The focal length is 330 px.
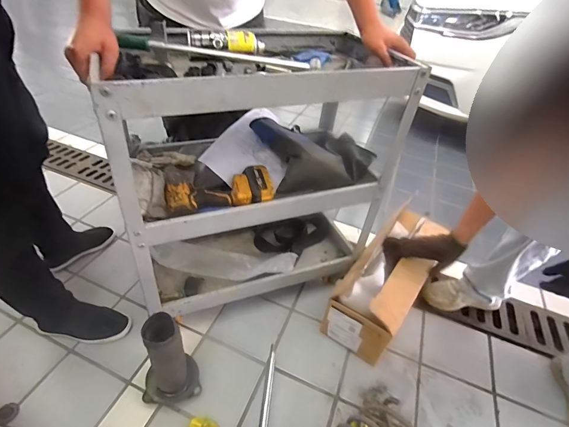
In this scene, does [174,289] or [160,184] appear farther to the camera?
[174,289]

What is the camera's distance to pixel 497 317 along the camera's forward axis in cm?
126.2

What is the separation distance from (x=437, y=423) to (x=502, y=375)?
0.349m

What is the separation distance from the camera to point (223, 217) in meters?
0.766

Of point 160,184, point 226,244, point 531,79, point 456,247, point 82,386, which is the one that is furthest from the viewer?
point 531,79

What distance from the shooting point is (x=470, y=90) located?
2.243 meters

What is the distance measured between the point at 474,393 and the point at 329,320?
18.55 inches

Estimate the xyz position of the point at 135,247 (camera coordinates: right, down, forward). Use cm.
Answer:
(-33.1, 7.5, 72.2)

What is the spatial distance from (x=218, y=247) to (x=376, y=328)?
0.573m

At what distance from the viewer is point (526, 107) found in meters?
1.511

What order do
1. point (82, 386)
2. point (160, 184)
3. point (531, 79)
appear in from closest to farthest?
point (160, 184)
point (82, 386)
point (531, 79)

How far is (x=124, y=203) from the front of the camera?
65.6cm

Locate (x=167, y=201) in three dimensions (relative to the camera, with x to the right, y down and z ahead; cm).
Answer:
(-27.6, -2.7, 76.8)

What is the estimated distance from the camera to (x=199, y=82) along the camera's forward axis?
57.5 centimetres

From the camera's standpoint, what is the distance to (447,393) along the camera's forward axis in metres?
0.999

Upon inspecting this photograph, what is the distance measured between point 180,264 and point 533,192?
1461 mm

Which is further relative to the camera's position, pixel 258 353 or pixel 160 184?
pixel 258 353

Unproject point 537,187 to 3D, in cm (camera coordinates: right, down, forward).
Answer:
(104.4, -10.8, 145.1)

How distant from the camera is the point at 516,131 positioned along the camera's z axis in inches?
60.45

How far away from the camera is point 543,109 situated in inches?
57.18

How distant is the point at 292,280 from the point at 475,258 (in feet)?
2.208

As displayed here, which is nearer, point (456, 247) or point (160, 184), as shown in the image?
point (160, 184)

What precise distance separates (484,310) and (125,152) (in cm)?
129.4
